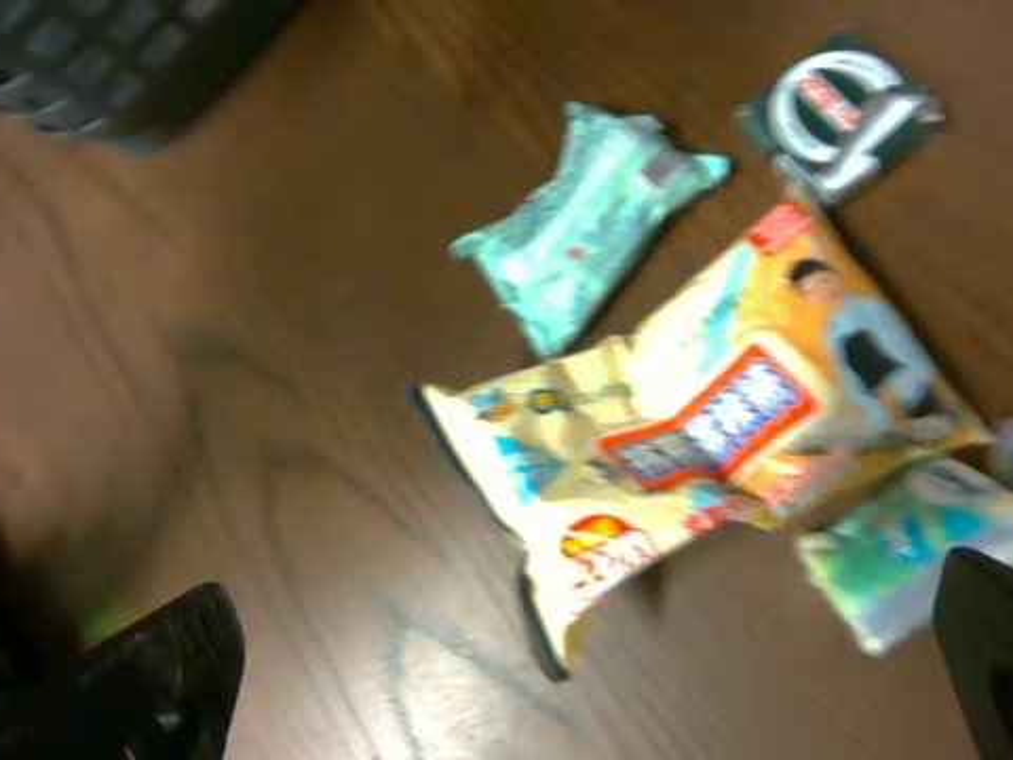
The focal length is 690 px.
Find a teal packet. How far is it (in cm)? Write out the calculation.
Location: (553, 254)
Edges: (501, 298), (659, 125)
Size in pixels = √((659 - 501)² + (298 - 125)²) = 234 px
True size ≈ 11.2 cm
Depth = focal length · true size / size in pixels = 690 · 11.2 / 234 = 33.0 cm
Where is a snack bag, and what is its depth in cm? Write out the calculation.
Location: (872, 558)
Edges: (830, 601), (1009, 492)
Size in pixels = √((1009 - 830)² + (601 - 492)²) = 210 px
True size ≈ 7.2 cm
Depth = focal length · true size / size in pixels = 690 · 7.2 / 210 = 23.7 cm
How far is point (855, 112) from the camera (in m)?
0.303
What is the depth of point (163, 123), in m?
0.416
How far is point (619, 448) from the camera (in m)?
0.272
